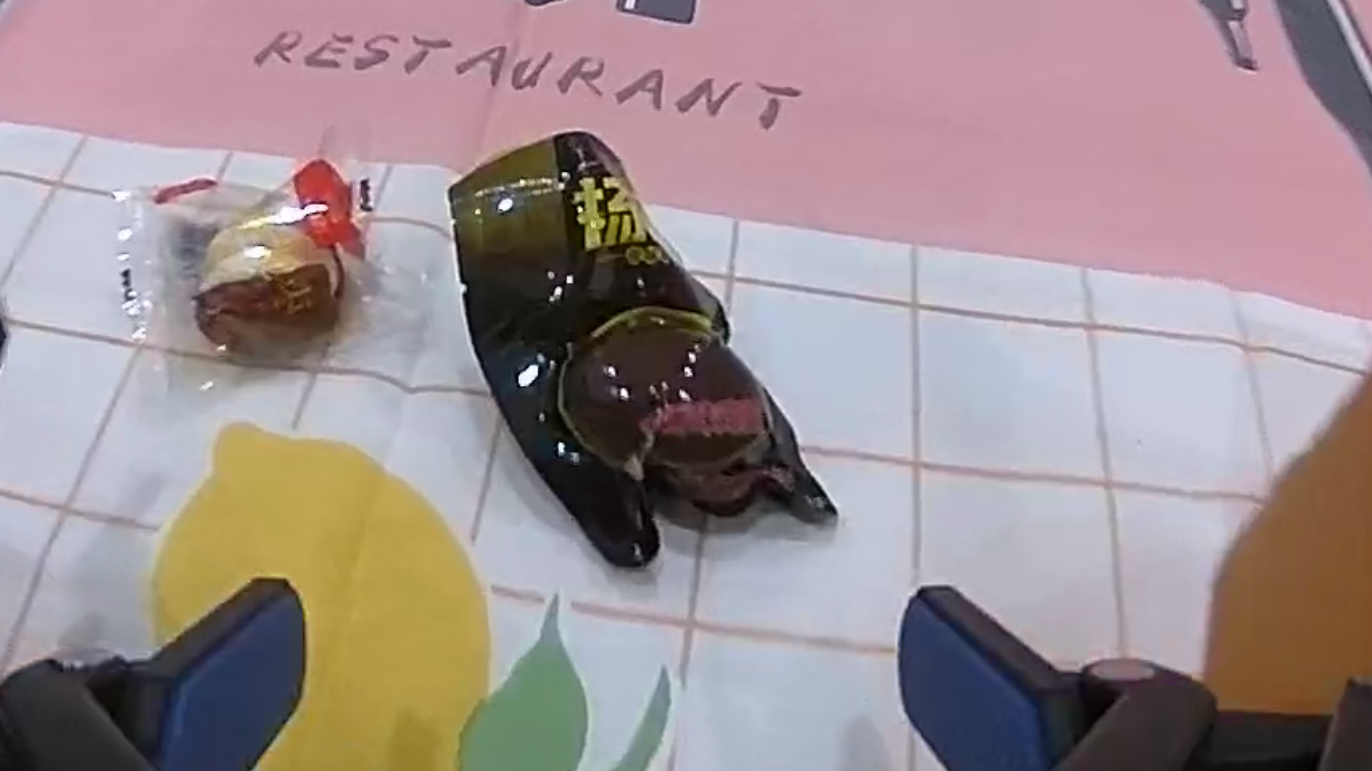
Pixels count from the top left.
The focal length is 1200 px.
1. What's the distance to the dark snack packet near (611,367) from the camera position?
Around 24.6 cm.
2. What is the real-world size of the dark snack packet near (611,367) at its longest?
Around 8.4 cm.
